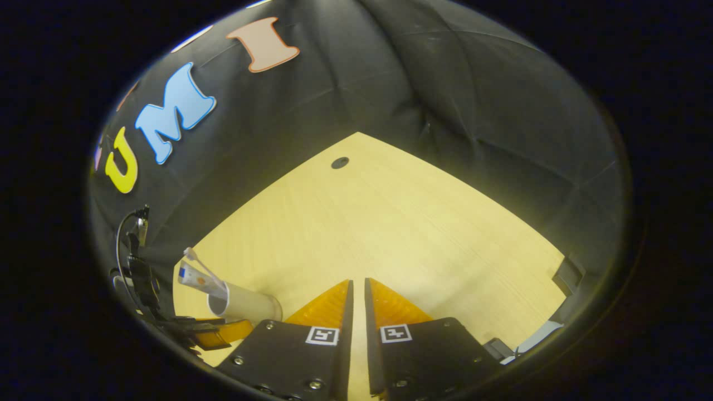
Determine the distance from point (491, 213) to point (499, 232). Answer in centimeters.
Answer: 4.1 cm
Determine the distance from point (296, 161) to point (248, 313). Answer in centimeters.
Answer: 56.4 cm
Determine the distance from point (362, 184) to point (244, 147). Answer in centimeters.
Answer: 40.8 cm
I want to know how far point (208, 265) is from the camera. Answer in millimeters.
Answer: 477 mm
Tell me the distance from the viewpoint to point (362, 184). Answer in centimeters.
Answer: 41.2 cm
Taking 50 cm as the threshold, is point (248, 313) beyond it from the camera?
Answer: no
